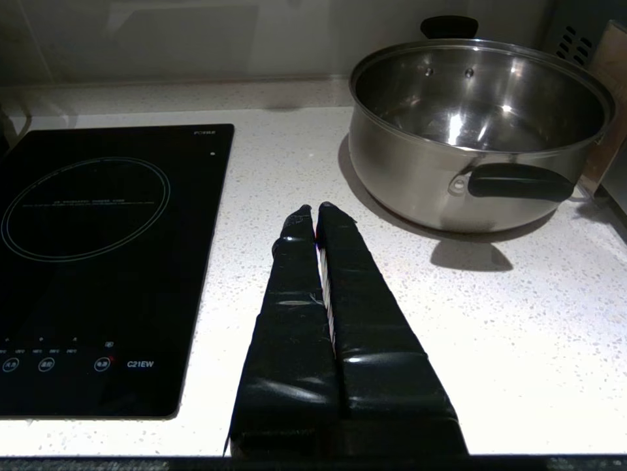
Which of these is closer to the viewer: point (69,411) or point (438,220)? Use a full sentence.
=> When point (69,411) and point (438,220) are compared by distance to the camera, the closer is point (69,411).
depth of point (154,443)
I need it in centimetres. Tell me briefly.
=> Along the camera's viewing axis, point (154,443) is 26 centimetres out.
Where along the depth axis is point (400,211), counting from the camera? I need it in centimetres. Tell me briefly.
=> From the lens, point (400,211) is about 39 centimetres away.
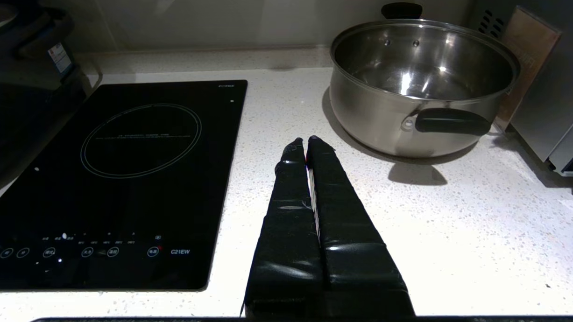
Which of these is closer to the viewer: point (518,211) or point (454,36)? Use a full sentence.
=> When point (518,211) and point (454,36) are compared by distance to the camera, the closer is point (518,211).
depth of point (11,253)
I need it in centimetres. Tell me briefly.
=> Along the camera's viewing axis, point (11,253) is 32 centimetres out.
Where along the depth axis is point (516,66), counting from the camera? I need it in centimetres. Tell me briefly.
=> From the lens, point (516,66) is about 33 centimetres away.
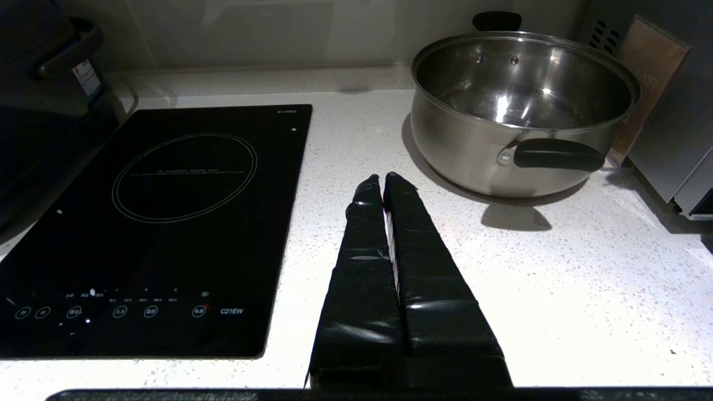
Which of these is closer to the viewer: point (39,385) or point (443,49)? Use a full sentence.
=> When point (39,385) and point (443,49) are compared by distance to the camera, the closer is point (39,385).
depth of point (540,185)
I need it in centimetres. Tell me briefly.
=> Along the camera's viewing axis, point (540,185) is 34 centimetres out.
Where along the depth axis is point (453,47), counting from the camera? I need it in centimetres. Tell me briefly.
=> From the lens, point (453,47) is about 44 centimetres away.
